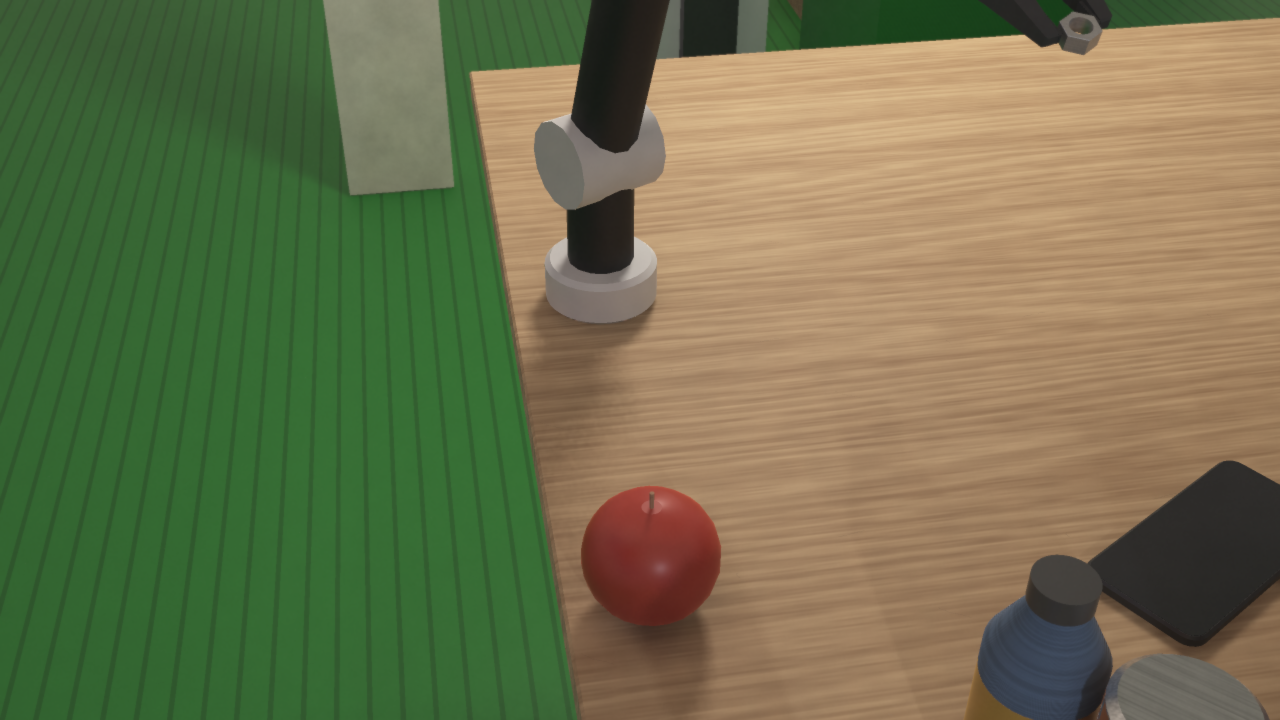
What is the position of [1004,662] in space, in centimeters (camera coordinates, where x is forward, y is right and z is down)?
(59.3, 16.0, 13.3)

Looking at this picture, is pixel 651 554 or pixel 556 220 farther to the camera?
pixel 556 220

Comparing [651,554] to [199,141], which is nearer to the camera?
[651,554]

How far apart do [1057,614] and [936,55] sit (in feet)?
3.017

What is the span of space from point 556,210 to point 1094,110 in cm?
53.6

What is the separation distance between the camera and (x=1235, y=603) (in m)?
0.758

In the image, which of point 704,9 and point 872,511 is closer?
point 872,511

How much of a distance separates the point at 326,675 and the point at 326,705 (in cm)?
4.6

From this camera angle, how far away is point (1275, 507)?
82.2 cm

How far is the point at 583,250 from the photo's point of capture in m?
0.972

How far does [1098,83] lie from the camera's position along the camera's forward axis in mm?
1329

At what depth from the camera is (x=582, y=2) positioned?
11.117ft

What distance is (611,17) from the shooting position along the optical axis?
32.95 inches

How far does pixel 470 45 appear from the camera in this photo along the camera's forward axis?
317.0 cm

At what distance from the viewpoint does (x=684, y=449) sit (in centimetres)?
87.6

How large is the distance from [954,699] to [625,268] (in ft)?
1.338

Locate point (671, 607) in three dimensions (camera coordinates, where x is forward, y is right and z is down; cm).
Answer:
(71.9, 1.7, 13.1)
